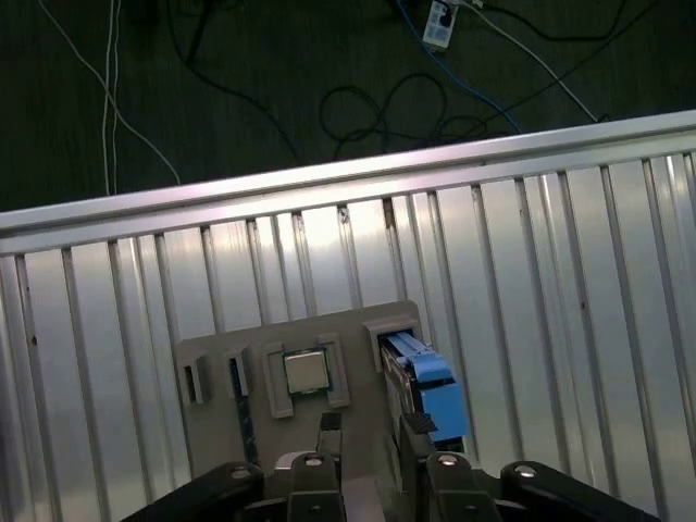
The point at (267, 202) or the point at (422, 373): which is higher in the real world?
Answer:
the point at (422, 373)
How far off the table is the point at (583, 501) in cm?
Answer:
27.9 cm
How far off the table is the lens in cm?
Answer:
37.6 cm
